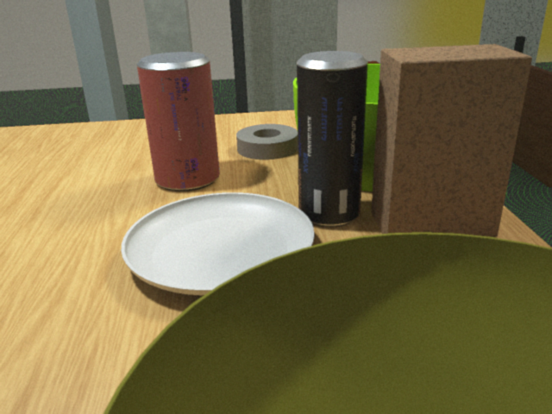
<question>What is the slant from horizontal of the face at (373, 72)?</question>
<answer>89 deg</answer>
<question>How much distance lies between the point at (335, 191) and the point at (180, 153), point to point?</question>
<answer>15.7 cm</answer>
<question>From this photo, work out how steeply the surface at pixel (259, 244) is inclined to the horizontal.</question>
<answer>0 deg</answer>
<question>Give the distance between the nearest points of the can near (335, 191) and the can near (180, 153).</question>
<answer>10.2 cm</answer>
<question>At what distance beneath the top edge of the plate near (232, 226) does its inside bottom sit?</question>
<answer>1.4 cm</answer>
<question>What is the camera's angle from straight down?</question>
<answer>63 deg</answer>
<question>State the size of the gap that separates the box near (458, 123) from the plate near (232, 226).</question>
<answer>5.7 cm</answer>
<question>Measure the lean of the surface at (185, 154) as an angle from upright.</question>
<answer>0 deg</answer>
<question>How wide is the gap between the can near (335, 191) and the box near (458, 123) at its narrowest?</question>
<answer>1.0 cm</answer>
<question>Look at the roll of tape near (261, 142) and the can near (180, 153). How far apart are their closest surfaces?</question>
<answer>4.8 cm</answer>
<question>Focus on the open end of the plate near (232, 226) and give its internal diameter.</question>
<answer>13.8 cm</answer>
